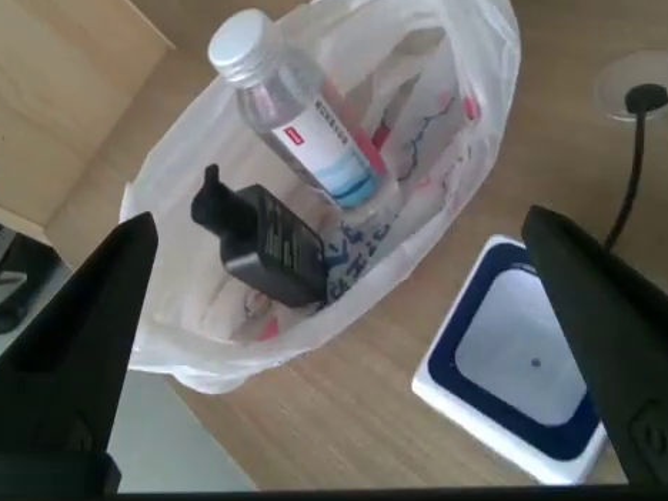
Query: camera to the surface at (491,57) distance pls
[m]
Result: 0.334
Query: From this vantage point, how far off is the surface at (553,142)? [m]
Result: 0.368
Query: Can you measure the surface at (624,217) to the surface at (69,157)? [m]
Result: 0.663
Query: So how far is the surface at (279,221) from the surface at (553,142)? [m]
Result: 0.218
Query: I want to know how far the surface at (647,221) is from the camera. [m]
Result: 0.318
Query: What distance separates the surface at (624,217) from the camera? [m]
Result: 0.317
Query: Am I right that the surface at (406,77) is closer to the camera than the surface at (279,221), or not? Yes or no?
Result: No.
Query: Camera distance of the surface at (69,157)? [m]
Result: 0.640
